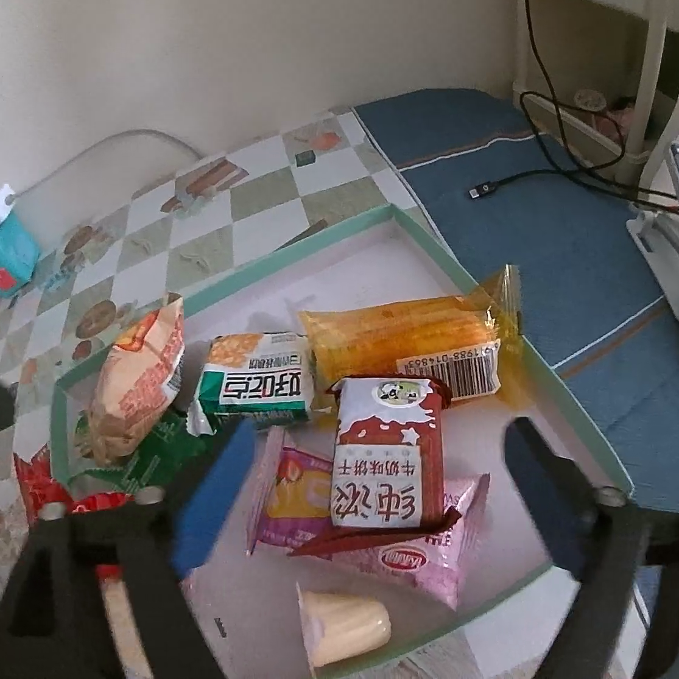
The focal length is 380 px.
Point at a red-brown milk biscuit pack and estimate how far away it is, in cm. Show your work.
Pixel: (388, 453)
Endpoints: (333, 453), (443, 453)
Apparent span = 443 - 333 = 110 px
Physical span ≈ 4.0 cm
Distance from the camera = focal length * physical span / apparent span = 380 * 4.0 / 110 = 13.8 cm
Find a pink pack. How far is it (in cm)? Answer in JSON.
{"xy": [418, 552], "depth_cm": 12.7}
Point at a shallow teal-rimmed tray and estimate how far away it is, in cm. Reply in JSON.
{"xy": [438, 259], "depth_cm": 23.2}
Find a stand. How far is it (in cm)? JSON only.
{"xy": [671, 271], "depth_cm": 22.3}
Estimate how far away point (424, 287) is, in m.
0.242
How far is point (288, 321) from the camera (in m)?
0.243
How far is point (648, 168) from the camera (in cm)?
25.1
